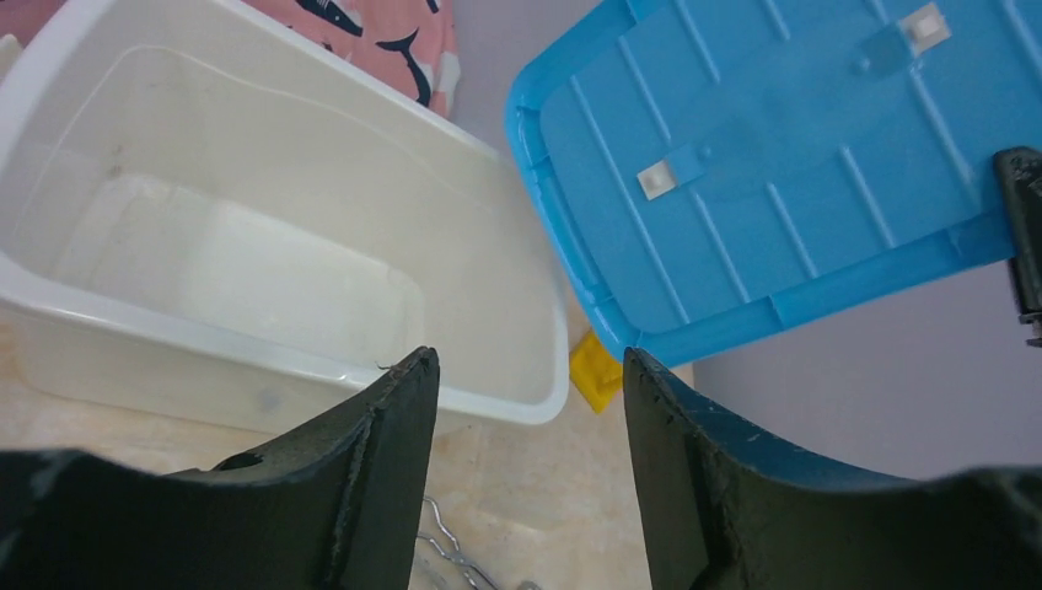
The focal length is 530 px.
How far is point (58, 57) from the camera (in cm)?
25.1
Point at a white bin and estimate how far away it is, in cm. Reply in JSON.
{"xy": [266, 230], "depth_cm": 47.2}
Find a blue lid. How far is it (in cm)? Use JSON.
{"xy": [757, 140], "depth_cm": 30.8}
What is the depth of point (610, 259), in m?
0.38
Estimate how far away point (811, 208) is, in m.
0.30
